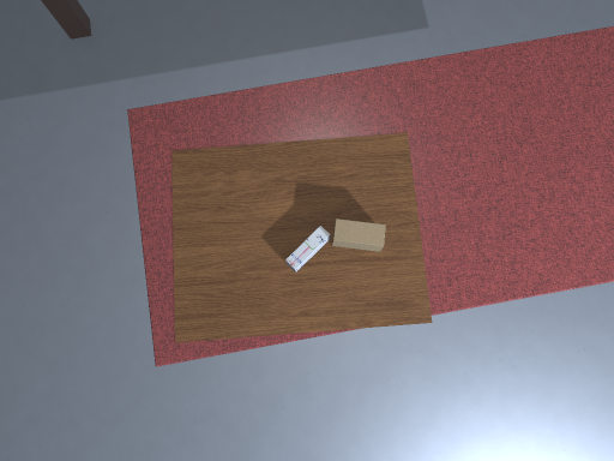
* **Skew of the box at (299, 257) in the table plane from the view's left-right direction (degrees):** 45
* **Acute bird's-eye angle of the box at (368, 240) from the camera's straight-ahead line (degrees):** 80
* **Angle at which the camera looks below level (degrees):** 77
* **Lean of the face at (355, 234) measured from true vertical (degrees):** 90
